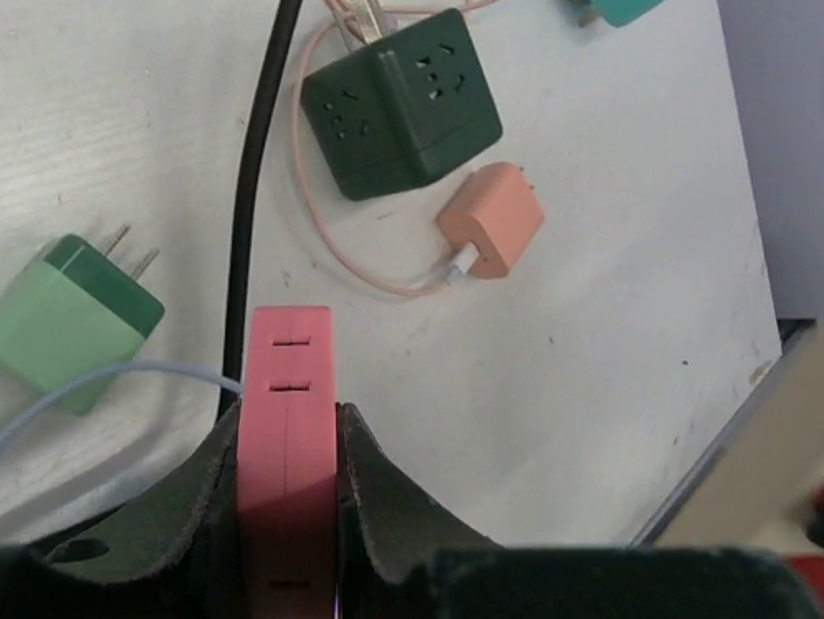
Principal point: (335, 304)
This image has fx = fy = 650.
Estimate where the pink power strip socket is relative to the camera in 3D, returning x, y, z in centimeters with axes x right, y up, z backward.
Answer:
(-0.8, -2.3, -10.5)
